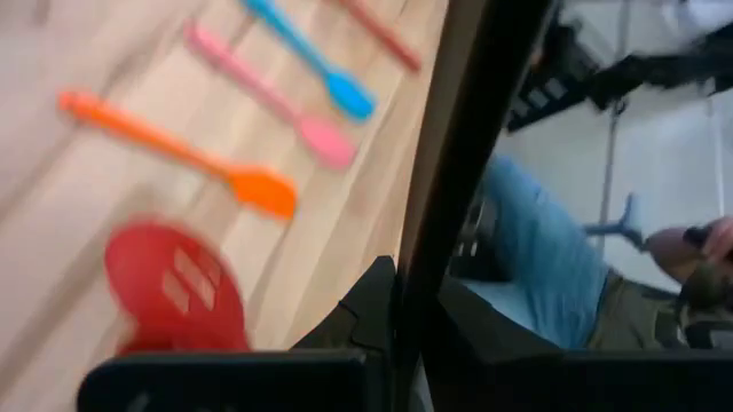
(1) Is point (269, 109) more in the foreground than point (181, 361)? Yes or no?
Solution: no
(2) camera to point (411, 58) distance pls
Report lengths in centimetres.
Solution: 49.1
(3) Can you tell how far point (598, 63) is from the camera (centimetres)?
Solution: 74.2
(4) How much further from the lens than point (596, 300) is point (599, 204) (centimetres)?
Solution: 140.4
